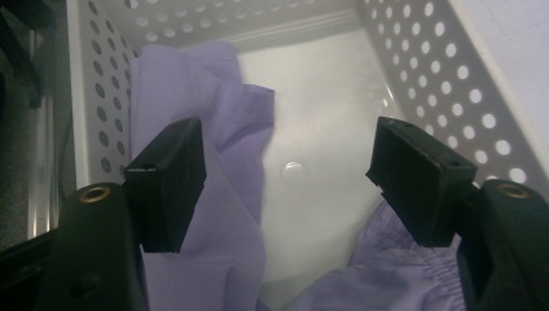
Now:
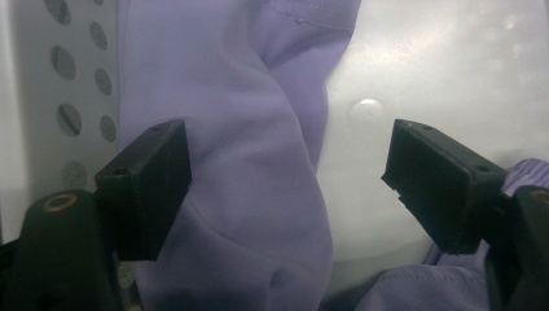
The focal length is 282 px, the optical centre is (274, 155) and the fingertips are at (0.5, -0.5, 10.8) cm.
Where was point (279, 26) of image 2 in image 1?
[224, 125]
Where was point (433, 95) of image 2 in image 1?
[334, 154]
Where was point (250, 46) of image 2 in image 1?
[208, 138]
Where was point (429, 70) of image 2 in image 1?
[329, 139]
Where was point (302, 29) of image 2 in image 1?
[237, 125]
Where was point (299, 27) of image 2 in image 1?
[236, 125]
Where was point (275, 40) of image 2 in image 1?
[222, 133]
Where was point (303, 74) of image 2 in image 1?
[243, 152]
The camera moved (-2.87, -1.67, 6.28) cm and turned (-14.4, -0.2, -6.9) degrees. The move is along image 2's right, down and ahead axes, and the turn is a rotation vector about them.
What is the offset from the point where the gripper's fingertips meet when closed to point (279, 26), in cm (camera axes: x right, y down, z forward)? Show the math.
Match in image 1: (224, 125)
Lens distortion: small
Corrected for the turn = (224, 125) rotated by (14.4, 0.2, 6.9) degrees = (231, 44)
Shift in x = 231 - 279 = -48 px
Pixels from centre = 231 - 274 = -43 px
Depth = (focal length · move right - pixels from centre · move ahead) / shift = (282 · (-2.87) - (-43) · 6.28) / (-48) = (-809.34 - (-270.04)) / (-48) = -539.3 / (-48) = 11.2 cm
Right of the camera = (x - centre x) · depth / focal length = (279 - 274) · 11.2 / 282 = 0.2 cm
Down from the camera = (y - centre y) · depth / focal length = (26 - 155) · 11.2 / 282 = -5.1 cm
Offset = (right, down, depth) - fingertips = (0.2, -5.1, 11.2) - (0.5, -0.5, 10.8) = (-0.3, -4.6, 0.4) cm
Would the fingertips close on that exact spot? no
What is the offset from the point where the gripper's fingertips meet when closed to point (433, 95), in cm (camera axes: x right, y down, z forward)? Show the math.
Match in image 1: (334, 154)
Lens distortion: small
Corrected for the turn = (334, 154) rotated by (14.4, 0.2, 6.9) degrees = (341, 89)
Shift in x = 341 - 433 = -92 px
Pixels from centre = 341 - 274 = 67 px
Depth = (focal length · move right - pixels from centre · move ahead) / shift = (282 · (-2.87) - 67 · 6.28) / (-92) = (-809.34 - 420.76) / (-92) = -1230.1 / (-92) = 13.4 cm
Right of the camera = (x - centre x) · depth / focal length = (433 - 274) · 13.4 / 282 = 7.6 cm
Down from the camera = (y - centre y) · depth / focal length = (95 - 155) · 13.4 / 282 = -2.9 cm
Offset = (right, down, depth) - fingertips = (7.6, -2.9, 13.4) - (0.5, -0.5, 10.8) = (7.1, -2.4, 2.6) cm
Would the fingertips close on that exact spot? no
